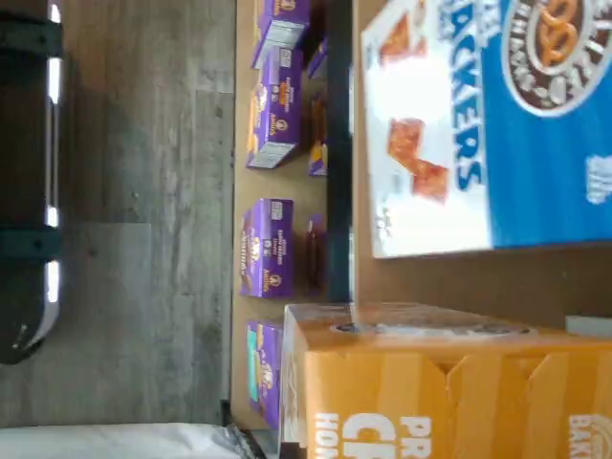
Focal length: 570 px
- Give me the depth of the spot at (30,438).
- Around 91.2 cm.
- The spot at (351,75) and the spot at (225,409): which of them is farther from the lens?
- The spot at (225,409).
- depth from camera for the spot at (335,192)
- Around 40.4 cm.
